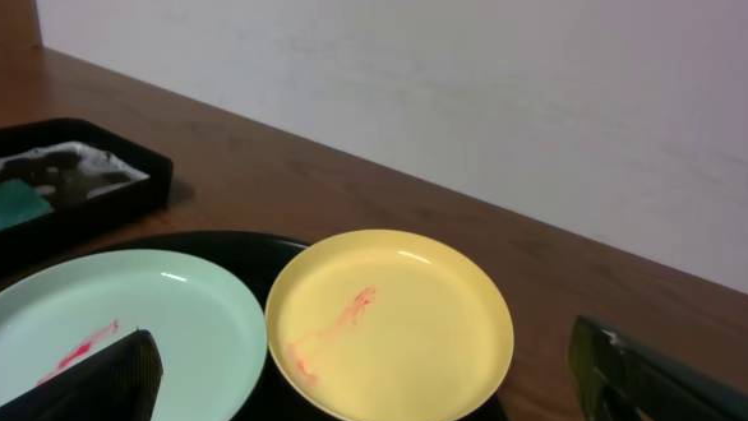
The approach-axis offset between the TCP and the tray located at (24, 244) is 20.5 cm.
In this image, the pale mint round plastic plate located at (160, 291) sits on the gripper's left.
Only counting the approach direction, the yellow plate located at (389, 329) is forward of the fingertip plane by 17.7 cm.
The arm's lateral step to align the jaws with the yellow plate located at (389, 329) is 2.8 cm to the right.
The approach-axis offset between the TCP and the pale mint round plastic plate located at (160, 291) is 19.5 cm.
